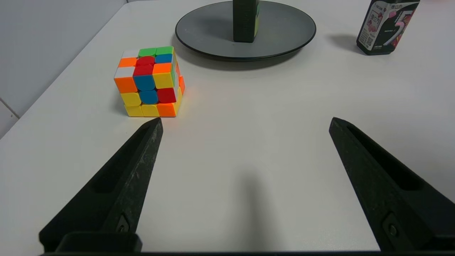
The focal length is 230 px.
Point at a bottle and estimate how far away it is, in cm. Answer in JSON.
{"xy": [391, 12], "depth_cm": 29.0}
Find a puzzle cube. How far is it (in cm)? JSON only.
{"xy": [149, 80], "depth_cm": 22.9}
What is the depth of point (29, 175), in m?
0.219
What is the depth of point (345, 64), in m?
0.321
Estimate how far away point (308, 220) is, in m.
0.177
